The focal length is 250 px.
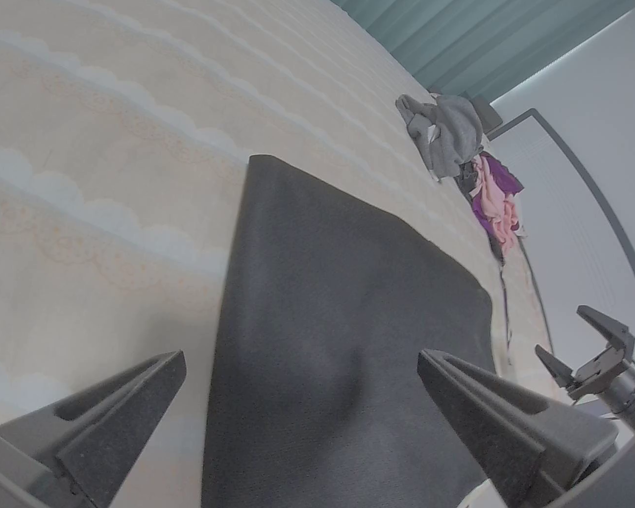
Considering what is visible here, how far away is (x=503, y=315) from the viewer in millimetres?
426

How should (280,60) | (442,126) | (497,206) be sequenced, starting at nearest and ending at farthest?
(280,60) → (442,126) → (497,206)

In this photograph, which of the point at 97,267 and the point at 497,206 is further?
the point at 497,206

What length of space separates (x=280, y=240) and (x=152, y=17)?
0.22 meters

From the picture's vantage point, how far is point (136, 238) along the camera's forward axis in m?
0.09

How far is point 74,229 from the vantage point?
7.6 cm

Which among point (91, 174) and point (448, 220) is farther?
point (448, 220)

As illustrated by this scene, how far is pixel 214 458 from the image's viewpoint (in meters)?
0.07

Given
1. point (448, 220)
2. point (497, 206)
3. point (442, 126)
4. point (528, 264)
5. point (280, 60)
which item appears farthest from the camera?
point (528, 264)

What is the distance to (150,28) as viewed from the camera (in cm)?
13.0

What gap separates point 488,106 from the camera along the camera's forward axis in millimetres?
1300

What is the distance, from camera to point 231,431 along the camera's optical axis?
0.274 ft

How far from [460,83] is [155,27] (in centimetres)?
182.6

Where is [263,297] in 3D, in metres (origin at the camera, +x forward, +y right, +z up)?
(0.114, -0.024, -0.020)

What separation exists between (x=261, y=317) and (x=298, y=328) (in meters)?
0.02

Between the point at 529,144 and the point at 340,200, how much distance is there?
148.7cm

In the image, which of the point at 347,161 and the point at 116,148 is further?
the point at 347,161

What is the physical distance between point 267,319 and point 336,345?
42 millimetres

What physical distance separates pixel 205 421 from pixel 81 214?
0.325 feet

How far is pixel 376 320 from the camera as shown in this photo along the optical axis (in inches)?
6.15

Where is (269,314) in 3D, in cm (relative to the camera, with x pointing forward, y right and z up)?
(11.2, -2.1, -2.8)

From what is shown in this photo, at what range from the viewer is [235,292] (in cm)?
10.8

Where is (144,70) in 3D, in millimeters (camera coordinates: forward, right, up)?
(118, -112, 118)
